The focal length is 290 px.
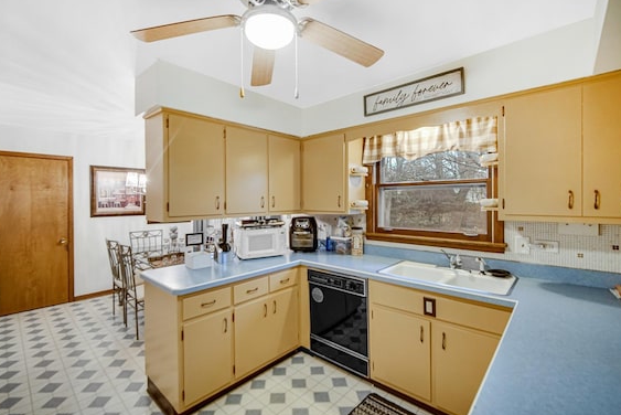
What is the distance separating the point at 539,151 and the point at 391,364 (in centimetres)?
173

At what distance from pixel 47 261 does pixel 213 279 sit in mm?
3433

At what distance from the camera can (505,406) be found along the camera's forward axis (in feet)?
2.67

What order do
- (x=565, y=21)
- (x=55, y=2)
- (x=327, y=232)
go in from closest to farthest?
(x=55, y=2)
(x=565, y=21)
(x=327, y=232)

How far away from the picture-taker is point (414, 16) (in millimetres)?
1627

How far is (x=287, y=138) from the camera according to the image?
3.04 m

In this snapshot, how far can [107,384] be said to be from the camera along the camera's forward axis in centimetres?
225

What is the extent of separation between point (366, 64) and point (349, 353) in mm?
2133

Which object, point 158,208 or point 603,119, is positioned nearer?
point 603,119

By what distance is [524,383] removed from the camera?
3.03 ft

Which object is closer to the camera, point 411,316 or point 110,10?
point 110,10

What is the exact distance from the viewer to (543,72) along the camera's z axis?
185cm

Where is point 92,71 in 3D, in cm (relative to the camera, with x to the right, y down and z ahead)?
(-173, -108, 220)

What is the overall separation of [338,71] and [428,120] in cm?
83

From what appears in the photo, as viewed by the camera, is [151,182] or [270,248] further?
[270,248]

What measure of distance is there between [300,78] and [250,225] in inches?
54.3

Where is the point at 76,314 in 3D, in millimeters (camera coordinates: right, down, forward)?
(-3028, 1373, 3611)

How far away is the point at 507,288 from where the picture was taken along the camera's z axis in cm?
186

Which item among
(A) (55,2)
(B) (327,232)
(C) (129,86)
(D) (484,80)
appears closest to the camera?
(A) (55,2)

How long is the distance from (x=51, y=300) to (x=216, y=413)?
11.4 ft

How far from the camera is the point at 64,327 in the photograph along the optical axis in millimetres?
3246

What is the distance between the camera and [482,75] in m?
2.07

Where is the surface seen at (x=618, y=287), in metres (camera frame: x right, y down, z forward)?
(1.76, 0.46, 1.71)
